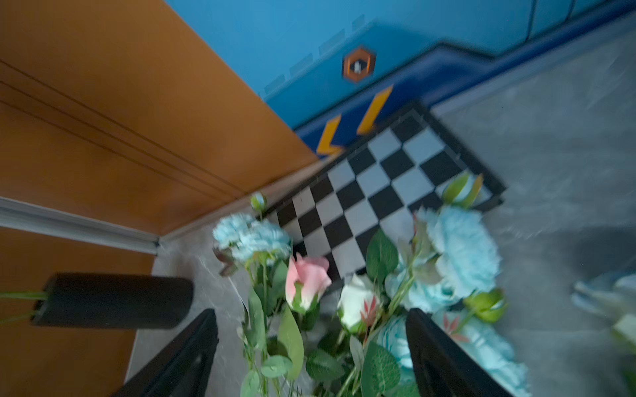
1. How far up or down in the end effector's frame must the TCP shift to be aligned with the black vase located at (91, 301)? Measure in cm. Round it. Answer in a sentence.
The gripper should go 21 cm down.
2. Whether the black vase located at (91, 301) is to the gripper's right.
No
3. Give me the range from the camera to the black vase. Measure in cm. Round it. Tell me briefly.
Approximately 35 cm.
